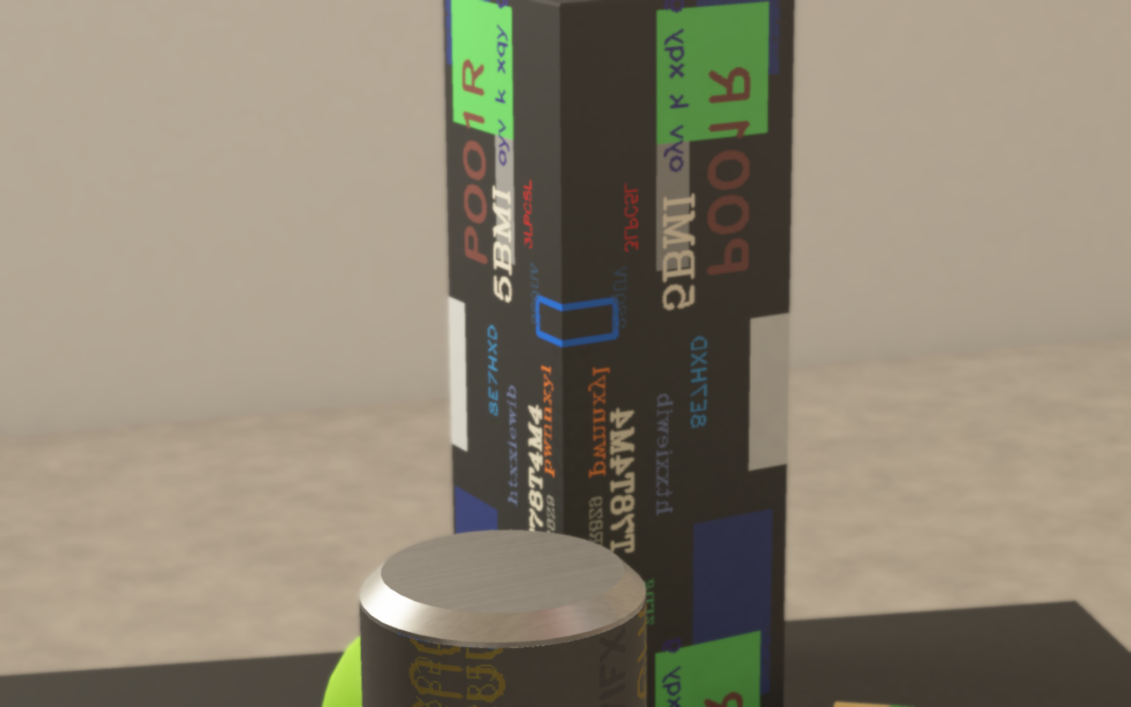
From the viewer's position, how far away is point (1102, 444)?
10.711 ft

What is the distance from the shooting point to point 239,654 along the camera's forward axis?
101.50 inches

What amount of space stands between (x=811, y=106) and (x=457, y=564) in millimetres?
3135

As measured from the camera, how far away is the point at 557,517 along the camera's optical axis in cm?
68.1

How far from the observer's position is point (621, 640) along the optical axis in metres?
0.451

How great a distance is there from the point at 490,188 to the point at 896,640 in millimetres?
211

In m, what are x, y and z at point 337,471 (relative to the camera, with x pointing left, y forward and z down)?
(0.289, 3.177, 0.149)

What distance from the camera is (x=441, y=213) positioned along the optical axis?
343.6 centimetres

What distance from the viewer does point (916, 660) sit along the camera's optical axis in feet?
2.546

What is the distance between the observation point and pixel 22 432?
131.58 inches

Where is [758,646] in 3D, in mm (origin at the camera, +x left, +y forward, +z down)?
(-55, 721, 84)

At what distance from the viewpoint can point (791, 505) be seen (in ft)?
9.946

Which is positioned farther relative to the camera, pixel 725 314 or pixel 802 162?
pixel 802 162

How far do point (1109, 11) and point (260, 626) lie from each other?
169.0 centimetres

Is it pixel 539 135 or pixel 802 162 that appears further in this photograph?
pixel 802 162

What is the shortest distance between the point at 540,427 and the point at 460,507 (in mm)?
61

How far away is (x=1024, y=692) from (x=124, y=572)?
85.39 inches

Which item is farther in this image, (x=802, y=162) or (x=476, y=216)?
(x=802, y=162)

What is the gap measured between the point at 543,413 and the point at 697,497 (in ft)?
0.172

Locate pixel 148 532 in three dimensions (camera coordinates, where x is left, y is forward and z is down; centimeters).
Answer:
(49.1, 295.3, 21.0)

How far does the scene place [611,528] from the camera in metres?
0.687
